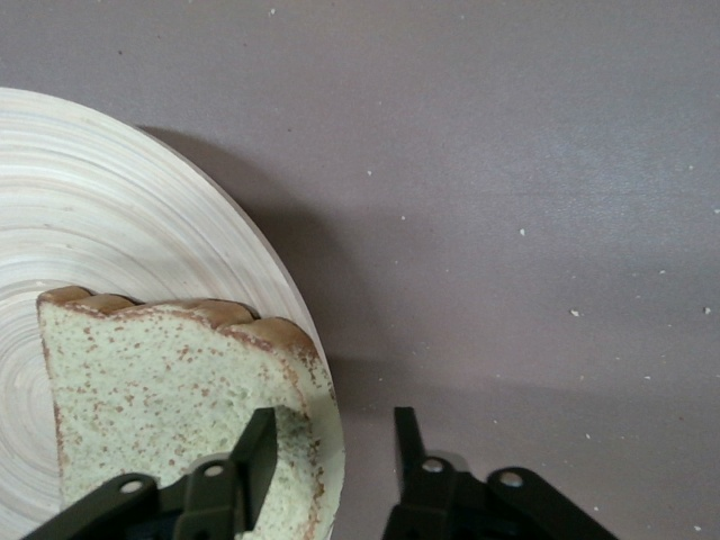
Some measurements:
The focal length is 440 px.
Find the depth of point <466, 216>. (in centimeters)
roughly 20.2 centimeters
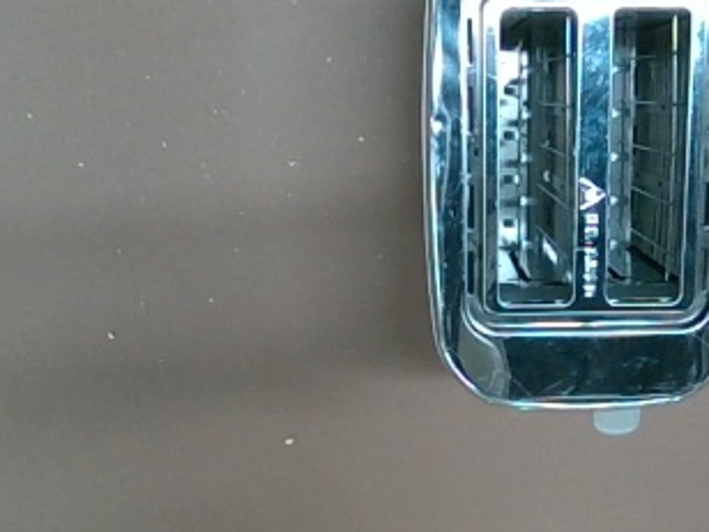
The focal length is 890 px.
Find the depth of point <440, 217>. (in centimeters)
roughly 41.9 centimeters
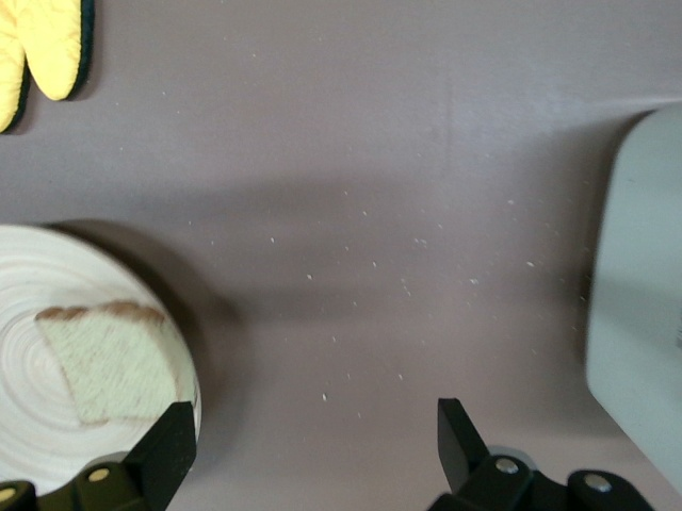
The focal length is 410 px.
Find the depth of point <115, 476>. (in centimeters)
roughly 10.2 centimeters
